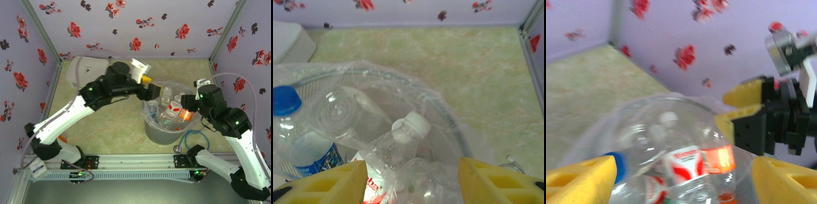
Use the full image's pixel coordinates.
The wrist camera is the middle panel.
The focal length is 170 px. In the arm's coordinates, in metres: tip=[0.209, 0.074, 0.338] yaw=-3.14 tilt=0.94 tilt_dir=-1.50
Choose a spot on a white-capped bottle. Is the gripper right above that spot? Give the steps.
White-capped bottle: pixel (410, 126)
Spot straight below the gripper: (426, 186)
Offset right in the image ~ -0.009 m
Offset up in the image ~ 0.052 m
Image right, in the arm's axes = (cos(yaw), sin(yaw)) = (cos(-3.14), sin(-3.14)) = (-1.000, -0.002)
Image up, in the arm's axes = (-sin(yaw), cos(yaw)) = (0.002, -1.000)
Move = offset right * image right + offset up * image up = -0.009 * (-1.000, -0.002) + 0.052 * (0.002, -1.000) = (0.009, -0.052) m
Target = tip + move = (0.209, 0.074) + (0.009, -0.052) = (0.218, 0.022) m
Length of the move = sqrt(0.009**2 + (-0.052)**2) = 0.053 m
Lined up (within 0.02 m)? 0.053 >= 0.02, so no
